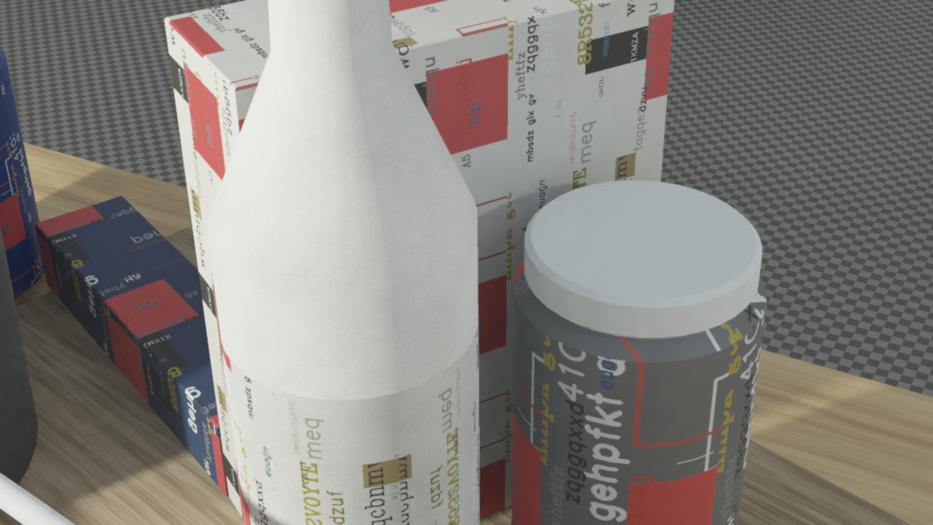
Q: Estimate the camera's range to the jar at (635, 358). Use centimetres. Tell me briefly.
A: Looks like 42.9 cm.
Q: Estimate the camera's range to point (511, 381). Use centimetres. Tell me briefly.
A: Looks like 52.9 cm.
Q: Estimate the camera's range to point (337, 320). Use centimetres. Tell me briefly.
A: Looks like 36.8 cm.
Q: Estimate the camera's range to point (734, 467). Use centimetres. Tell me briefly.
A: Looks like 47.2 cm.
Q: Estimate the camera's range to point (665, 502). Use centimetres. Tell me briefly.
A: Looks like 46.0 cm.
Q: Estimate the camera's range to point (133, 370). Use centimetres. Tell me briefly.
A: Looks like 62.3 cm.
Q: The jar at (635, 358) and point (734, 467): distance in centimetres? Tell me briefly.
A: Close to 7.0 cm.
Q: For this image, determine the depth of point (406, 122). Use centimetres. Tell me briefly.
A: About 36.6 cm.
